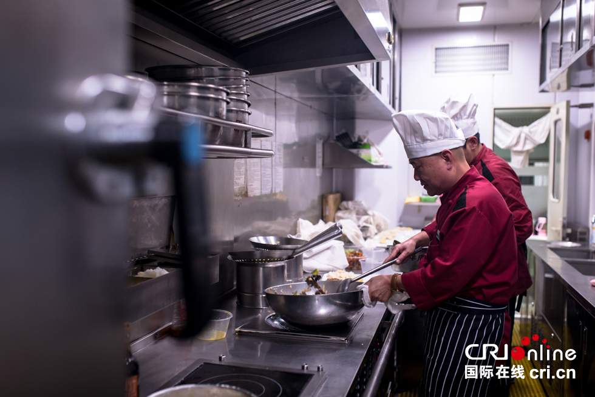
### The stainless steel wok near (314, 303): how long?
34.9 centimeters

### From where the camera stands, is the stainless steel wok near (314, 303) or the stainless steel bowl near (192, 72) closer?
the stainless steel bowl

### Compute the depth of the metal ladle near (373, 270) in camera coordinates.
265.9 centimeters

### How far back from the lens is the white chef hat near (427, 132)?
254.1 centimeters

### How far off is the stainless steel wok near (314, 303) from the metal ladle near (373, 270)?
42.4 centimeters

